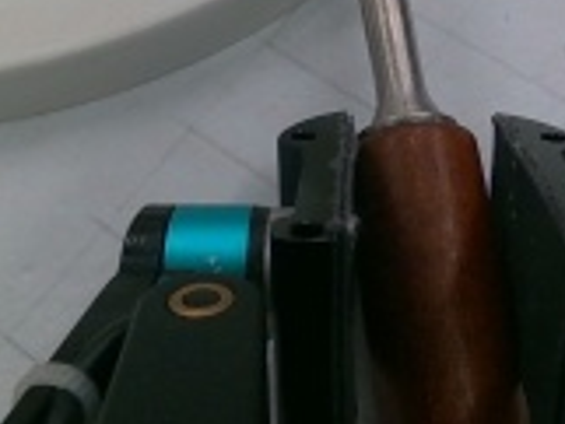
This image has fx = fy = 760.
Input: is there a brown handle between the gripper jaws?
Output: Yes, a glossy brown handle is between the two black jaws.
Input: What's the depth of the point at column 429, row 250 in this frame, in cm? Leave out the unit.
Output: 8.4
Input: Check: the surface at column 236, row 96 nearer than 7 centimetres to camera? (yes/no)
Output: no
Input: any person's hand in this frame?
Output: No, there's no hand in view.
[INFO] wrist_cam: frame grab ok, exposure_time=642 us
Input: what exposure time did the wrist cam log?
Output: 642 us
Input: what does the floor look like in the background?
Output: It's a pale grey floor with visible tile lines.
